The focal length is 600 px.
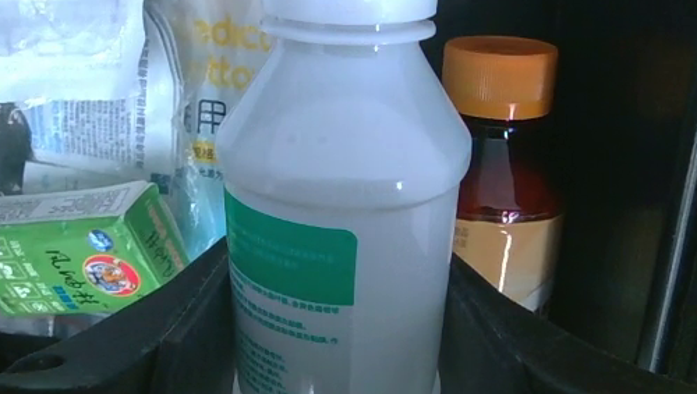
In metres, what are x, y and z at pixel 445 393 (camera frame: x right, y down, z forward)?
(0.020, 0.040, 0.124)

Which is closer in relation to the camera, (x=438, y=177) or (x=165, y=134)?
(x=438, y=177)

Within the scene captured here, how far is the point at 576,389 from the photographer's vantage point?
6.1 cm

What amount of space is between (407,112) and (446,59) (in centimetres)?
5.9

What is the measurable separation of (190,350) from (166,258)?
6.8 centimetres

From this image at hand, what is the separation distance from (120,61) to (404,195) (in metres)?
0.087

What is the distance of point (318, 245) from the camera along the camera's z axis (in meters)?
0.100

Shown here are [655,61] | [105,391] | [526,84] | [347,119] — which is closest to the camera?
[105,391]

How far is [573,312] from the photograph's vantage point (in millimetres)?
160

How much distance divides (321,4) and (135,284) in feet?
0.321

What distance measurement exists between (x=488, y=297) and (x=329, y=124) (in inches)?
1.62

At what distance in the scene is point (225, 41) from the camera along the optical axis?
6.07 inches

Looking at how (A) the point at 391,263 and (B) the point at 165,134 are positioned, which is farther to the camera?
(B) the point at 165,134

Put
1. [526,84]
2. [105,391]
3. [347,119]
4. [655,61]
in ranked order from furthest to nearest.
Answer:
1. [526,84]
2. [655,61]
3. [347,119]
4. [105,391]

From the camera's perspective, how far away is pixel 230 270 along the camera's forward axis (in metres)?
0.118

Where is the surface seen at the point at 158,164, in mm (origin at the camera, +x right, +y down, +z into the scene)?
(-51, -9, 161)

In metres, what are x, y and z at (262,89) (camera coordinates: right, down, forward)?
(-0.015, -0.018, 0.101)

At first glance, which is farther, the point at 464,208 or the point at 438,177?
the point at 464,208

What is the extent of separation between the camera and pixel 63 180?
16.4 centimetres

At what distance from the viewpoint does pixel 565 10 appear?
0.155 m

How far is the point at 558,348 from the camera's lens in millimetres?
84

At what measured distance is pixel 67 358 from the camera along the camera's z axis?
2.95 inches

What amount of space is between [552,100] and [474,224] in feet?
0.119
